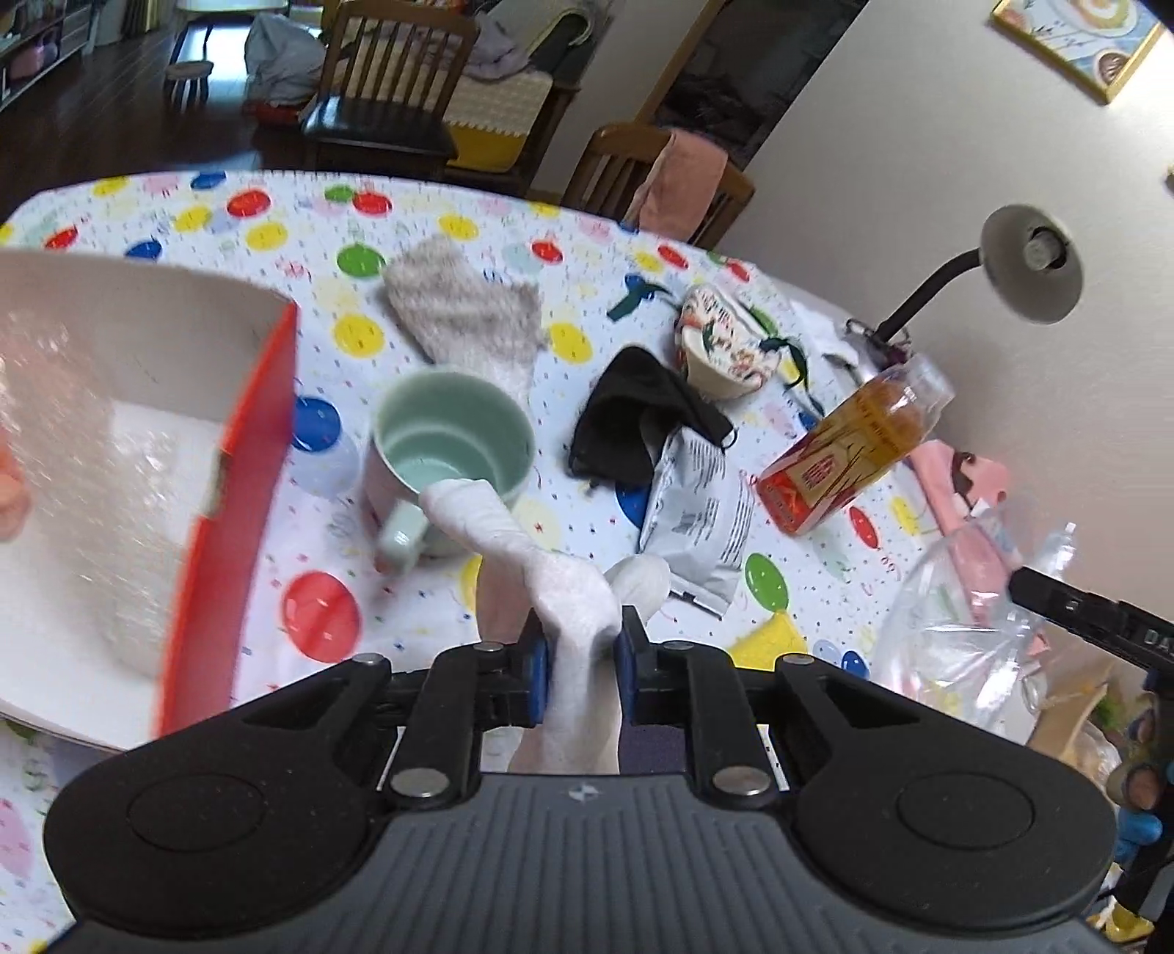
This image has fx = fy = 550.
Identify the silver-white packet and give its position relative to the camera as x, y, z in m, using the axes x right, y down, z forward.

(0.081, 0.011, 0.377)

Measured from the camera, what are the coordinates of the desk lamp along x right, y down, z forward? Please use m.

(0.517, -0.262, 0.440)

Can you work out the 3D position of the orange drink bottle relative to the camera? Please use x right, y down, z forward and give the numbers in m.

(0.206, -0.032, 0.385)

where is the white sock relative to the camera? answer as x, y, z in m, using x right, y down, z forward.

(-0.004, 0.023, 0.128)

